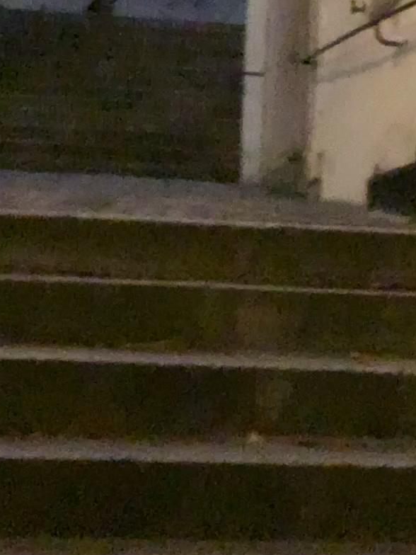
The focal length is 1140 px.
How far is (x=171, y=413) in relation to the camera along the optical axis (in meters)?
2.45

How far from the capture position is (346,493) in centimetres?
226

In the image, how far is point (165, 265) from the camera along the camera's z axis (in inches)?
120

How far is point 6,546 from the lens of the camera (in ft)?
6.64

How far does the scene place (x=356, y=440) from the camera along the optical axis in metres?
2.39

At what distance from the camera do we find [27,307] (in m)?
2.79

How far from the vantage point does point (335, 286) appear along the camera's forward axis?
299cm

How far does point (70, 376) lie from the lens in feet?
8.32
